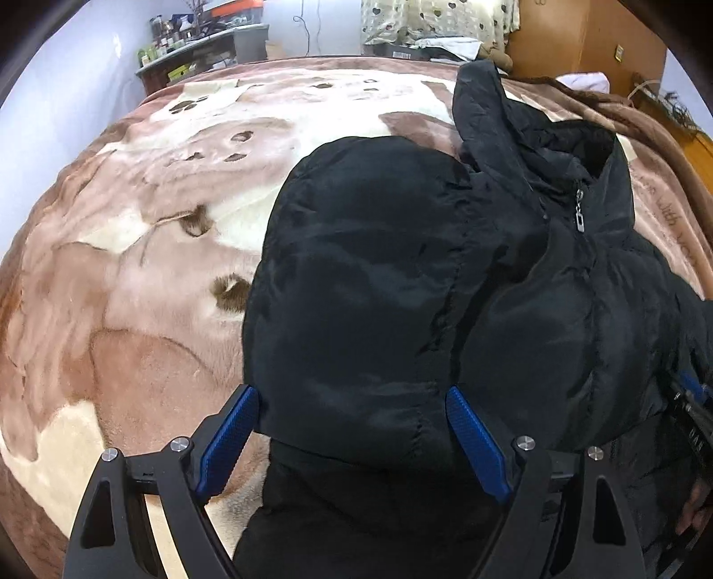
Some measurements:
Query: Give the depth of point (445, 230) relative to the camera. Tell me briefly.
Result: Measured from the camera, point (445, 230) is 11.8 cm away.
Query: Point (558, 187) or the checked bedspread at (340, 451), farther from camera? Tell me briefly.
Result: I can't answer that: there isn't a checked bedspread in the photo.
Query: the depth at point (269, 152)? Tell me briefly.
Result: Along the camera's viewing axis, point (269, 152) is 27.7 cm out.
